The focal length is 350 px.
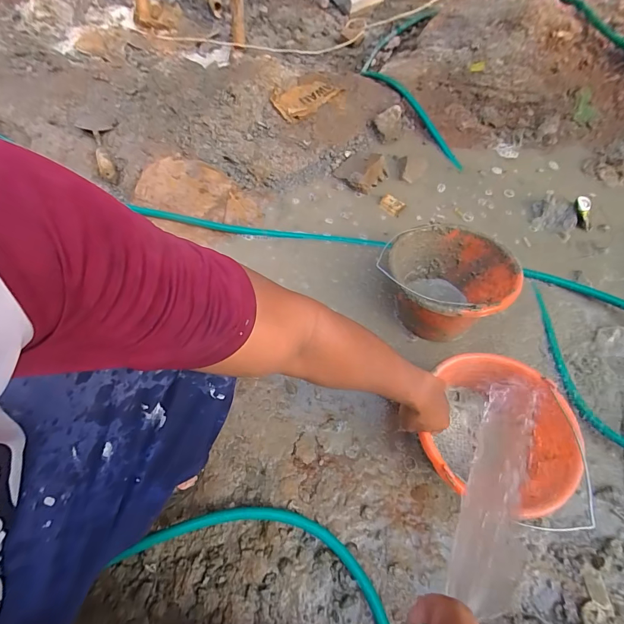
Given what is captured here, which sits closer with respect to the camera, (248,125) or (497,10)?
(248,125)

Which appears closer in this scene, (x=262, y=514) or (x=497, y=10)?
(x=262, y=514)

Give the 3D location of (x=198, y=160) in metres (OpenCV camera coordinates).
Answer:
(-0.301, -0.404, 0.938)

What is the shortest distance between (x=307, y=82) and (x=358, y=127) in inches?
8.28

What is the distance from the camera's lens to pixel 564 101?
40.18 inches

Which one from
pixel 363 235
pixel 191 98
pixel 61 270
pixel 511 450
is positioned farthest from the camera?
pixel 191 98

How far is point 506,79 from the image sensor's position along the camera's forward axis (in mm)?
1051

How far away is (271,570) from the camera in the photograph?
550 mm

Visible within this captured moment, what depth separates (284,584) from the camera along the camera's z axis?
0.544m

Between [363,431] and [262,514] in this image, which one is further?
[363,431]

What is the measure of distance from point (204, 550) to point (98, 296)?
549mm

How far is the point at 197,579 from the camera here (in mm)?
540

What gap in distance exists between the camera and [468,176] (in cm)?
95.7

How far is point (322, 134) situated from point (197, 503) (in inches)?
38.78

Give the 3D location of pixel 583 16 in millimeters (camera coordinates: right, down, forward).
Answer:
(895, -971, 1160)

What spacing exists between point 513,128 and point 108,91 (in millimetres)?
1186

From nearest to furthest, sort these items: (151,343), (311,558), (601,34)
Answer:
1. (151,343)
2. (311,558)
3. (601,34)

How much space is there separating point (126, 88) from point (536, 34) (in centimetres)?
126.1

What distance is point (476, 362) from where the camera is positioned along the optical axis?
596mm

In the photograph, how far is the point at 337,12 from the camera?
159.0 cm

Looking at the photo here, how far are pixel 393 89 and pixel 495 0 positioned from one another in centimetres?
76.0

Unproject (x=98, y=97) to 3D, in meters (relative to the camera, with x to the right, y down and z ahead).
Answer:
(-0.626, -0.630, 1.034)

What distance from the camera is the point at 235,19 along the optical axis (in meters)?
1.435
